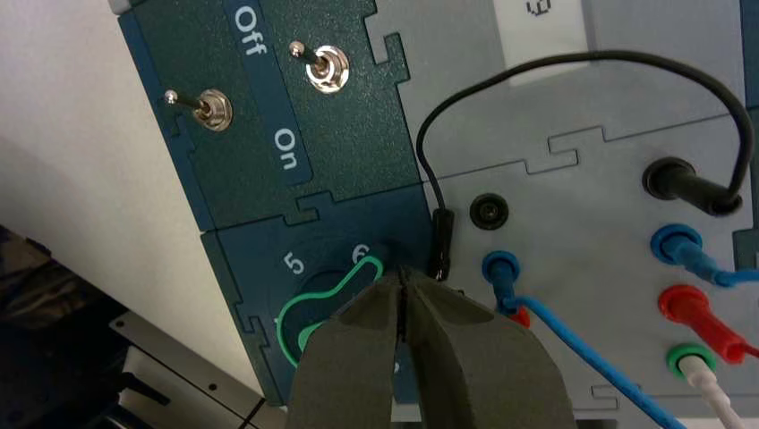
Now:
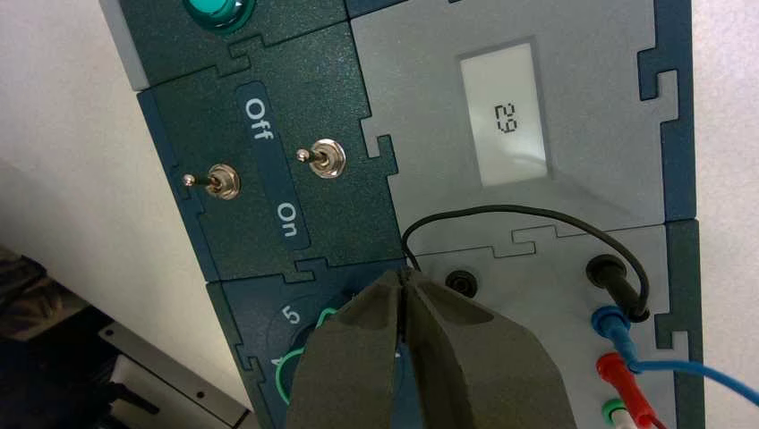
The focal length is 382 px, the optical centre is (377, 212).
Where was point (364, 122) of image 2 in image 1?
[369, 21]
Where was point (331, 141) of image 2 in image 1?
[332, 48]
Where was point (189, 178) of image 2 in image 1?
[171, 94]
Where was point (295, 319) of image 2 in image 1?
[299, 268]
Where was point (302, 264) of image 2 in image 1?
[305, 202]
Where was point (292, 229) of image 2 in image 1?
[291, 159]
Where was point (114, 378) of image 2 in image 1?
[125, 370]
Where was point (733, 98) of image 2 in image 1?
out of view
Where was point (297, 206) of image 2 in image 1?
[296, 132]
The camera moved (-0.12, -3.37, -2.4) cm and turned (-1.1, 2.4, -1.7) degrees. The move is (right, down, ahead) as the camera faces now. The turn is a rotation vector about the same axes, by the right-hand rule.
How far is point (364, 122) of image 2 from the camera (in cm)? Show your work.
Match in image 1: (369, 21)
Lens distortion: small
Corrected for the turn = (369, 21) rotated by (1.1, -2.4, 1.7) degrees = (359, 11)
Parallax in y = 11 - 122 = -111 px
Pixels from centre = 11 - 212 = -201 px
Depth = (focal length * move down - pixels from centre * move ahead) / parallax = (382 * (-3.37) - (-201) * (-2.4)) / (-111) = (-1287.34 - 482.4) / (-111) = -1769.74 / (-111) = 15.9 cm
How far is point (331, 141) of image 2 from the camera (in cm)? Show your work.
Match in image 1: (332, 48)
Lens distortion: small
Corrected for the turn = (332, 48) rotated by (1.1, -2.4, 1.7) degrees = (320, 37)
Parallax in y = 37 - 141 = -104 px
Pixels from centre = 37 - 212 = -175 px
Depth = (focal length * move down - pixels from centre * move ahead) / parallax = (382 * (-3.37) - (-175) * (-2.4)) / (-104) = (-1287.34 - 420) / (-104) = -1707.34 / (-104) = 16.4 cm
